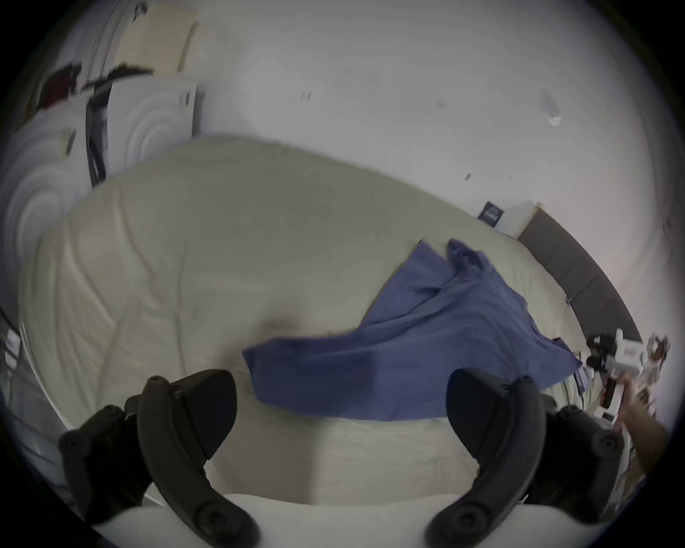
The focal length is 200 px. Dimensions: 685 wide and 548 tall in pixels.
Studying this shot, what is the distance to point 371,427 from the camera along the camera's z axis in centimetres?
18.8

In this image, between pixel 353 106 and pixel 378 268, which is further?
pixel 353 106

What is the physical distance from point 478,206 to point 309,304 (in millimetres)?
1274

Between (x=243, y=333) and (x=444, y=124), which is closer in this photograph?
(x=243, y=333)

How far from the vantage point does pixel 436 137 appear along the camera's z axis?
834 mm

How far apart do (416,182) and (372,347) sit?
3.376 ft

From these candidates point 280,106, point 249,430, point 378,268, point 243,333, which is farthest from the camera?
point 280,106

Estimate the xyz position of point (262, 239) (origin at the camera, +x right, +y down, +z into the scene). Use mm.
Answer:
(-152, -66, 363)

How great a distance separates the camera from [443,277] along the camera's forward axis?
448 mm

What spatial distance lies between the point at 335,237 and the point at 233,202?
0.890ft

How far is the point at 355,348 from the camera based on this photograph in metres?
0.264

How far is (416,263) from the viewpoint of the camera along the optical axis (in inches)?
17.54

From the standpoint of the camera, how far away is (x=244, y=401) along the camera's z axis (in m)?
0.171

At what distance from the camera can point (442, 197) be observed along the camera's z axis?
104.9 centimetres

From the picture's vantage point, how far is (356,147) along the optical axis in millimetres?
910

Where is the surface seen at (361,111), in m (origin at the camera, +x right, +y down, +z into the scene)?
(0.095, -0.807, 0.787)

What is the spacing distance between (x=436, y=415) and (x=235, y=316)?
0.299 meters

